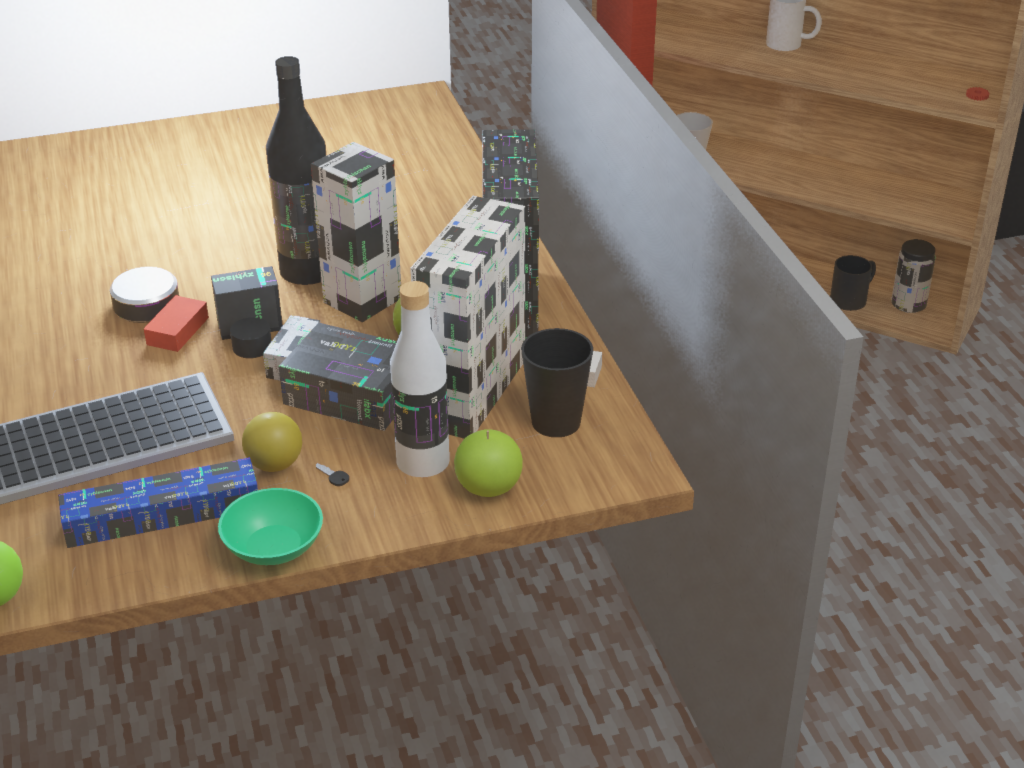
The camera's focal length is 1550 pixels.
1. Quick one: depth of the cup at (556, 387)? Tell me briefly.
Roughly 1.72 m from the viewpoint.
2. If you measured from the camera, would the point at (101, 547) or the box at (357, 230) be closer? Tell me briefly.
The point at (101, 547), it seems.
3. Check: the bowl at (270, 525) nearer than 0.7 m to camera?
No
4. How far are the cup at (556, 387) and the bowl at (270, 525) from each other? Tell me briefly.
0.35 m
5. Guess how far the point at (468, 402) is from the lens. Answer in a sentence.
The depth is 1.74 m.
